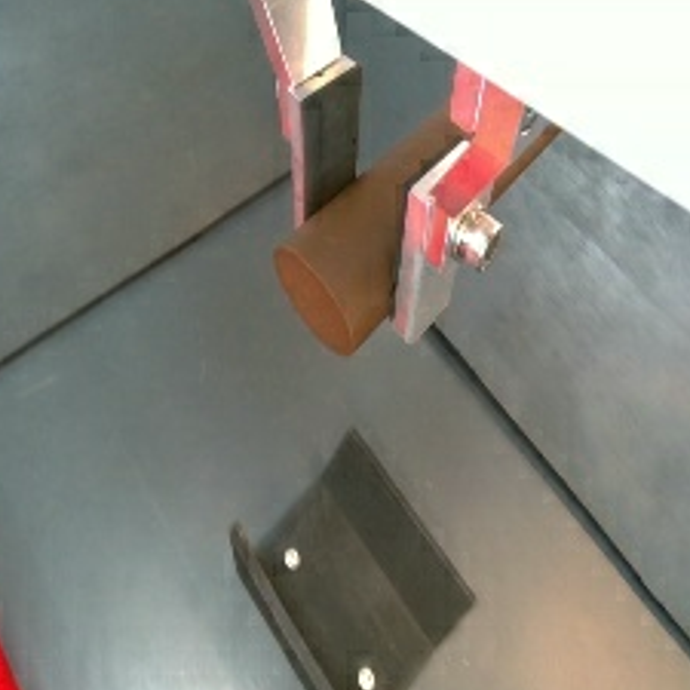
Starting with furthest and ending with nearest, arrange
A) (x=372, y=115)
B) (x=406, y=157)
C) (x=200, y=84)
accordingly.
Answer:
(x=372, y=115), (x=200, y=84), (x=406, y=157)

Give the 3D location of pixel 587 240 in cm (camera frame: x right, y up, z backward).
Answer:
(18.9, 6.1, -37.8)

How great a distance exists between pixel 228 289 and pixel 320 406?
117mm

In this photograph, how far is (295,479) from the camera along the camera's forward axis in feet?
1.190

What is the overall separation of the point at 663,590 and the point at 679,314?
153mm

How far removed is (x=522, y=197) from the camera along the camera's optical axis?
0.399 m

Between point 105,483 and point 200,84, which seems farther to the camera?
point 200,84

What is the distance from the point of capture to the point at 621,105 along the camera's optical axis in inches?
2.67

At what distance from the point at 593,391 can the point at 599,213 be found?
10.4cm

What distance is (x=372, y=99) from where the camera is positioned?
18.04 inches

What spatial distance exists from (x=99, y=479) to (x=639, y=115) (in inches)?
14.37

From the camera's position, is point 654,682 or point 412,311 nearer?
point 412,311

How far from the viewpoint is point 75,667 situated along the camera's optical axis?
11.54 inches

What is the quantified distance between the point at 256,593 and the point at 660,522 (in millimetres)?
296

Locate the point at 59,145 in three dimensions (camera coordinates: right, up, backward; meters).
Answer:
(-0.220, 0.115, -0.367)

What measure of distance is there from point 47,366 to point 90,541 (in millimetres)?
117

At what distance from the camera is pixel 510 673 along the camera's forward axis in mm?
326

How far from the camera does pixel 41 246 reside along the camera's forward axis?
0.368 m

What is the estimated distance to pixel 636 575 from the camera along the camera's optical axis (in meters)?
0.366

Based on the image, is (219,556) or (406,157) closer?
(406,157)

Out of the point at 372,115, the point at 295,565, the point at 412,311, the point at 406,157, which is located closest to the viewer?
the point at 412,311

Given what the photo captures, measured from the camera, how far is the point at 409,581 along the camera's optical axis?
1.072 feet

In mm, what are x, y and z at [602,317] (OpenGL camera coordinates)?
(199, 16, -373)
